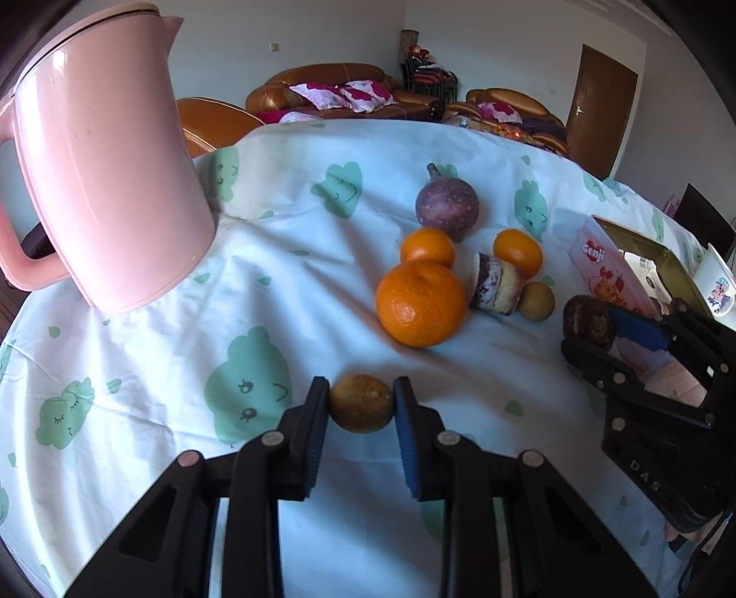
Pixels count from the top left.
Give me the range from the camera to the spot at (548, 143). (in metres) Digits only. 2.178
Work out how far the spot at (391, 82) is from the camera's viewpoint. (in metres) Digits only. 2.596
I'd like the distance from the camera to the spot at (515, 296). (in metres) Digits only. 0.146
